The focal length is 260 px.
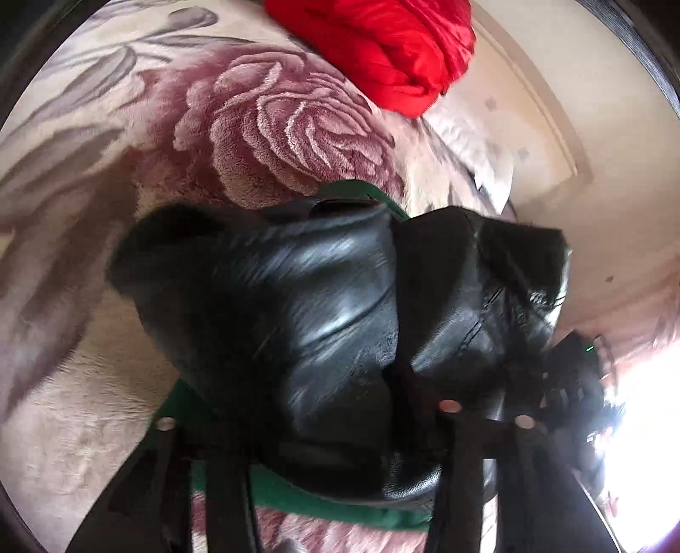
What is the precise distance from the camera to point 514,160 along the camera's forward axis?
0.883 m

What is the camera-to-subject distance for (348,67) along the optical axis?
16.36 inches

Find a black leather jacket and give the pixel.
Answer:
(323, 315)

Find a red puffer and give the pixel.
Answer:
(383,51)

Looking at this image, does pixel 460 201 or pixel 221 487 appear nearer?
pixel 221 487

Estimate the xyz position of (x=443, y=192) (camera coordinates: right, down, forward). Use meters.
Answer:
(0.201, -0.185, 0.467)

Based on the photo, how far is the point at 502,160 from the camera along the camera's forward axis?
0.797 m

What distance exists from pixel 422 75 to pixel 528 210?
0.982 metres

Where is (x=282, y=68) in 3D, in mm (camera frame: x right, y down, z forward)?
(-85, -316, 277)

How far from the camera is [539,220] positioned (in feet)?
3.378

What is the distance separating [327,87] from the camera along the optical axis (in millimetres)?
332

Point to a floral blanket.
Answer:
[272, 123]

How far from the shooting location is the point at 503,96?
0.706m

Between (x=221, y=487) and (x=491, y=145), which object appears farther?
(x=491, y=145)

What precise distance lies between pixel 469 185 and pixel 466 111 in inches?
15.30

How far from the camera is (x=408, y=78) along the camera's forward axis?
1.345ft

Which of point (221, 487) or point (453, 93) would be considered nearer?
point (221, 487)

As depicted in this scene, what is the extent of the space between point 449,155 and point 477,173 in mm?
156

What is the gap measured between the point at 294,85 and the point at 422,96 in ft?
1.111

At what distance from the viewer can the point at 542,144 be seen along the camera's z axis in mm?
774
